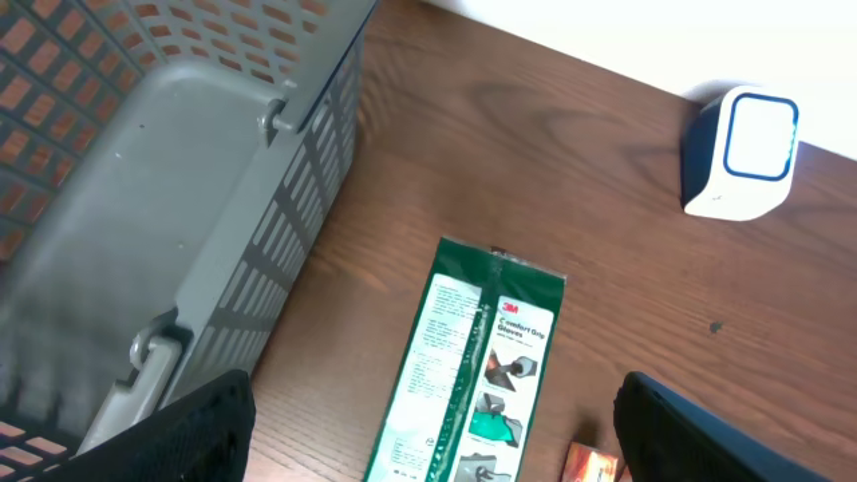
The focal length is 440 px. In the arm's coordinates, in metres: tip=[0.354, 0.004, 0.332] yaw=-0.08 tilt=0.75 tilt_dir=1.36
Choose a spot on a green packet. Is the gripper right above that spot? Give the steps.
Green packet: pixel (457, 423)
Where the gripper would land: (388, 373)
Offset right in the image ≈ 0.065 m
Offset up in the image ≈ -0.045 m
Image right, in the arm's axes = (cos(yaw), sin(yaw)) = (cos(-0.08), sin(-0.08)) = (0.997, -0.080)
Image up, in the arm's axes = (-sin(yaw), cos(yaw)) = (0.080, 0.997)
Move = offset right · image right + offset up · image up = 0.065 · (0.997, -0.080) + (-0.045) · (0.080, 0.997) = (0.061, -0.050) m
New position = tip + move = (0.354, 0.004) + (0.061, -0.050) = (0.415, -0.046) m
Distance to move = √(0.061² + (-0.050)²) = 0.079 m
Lined up (within 0.02 m)? 0.079 ≥ 0.02, so no
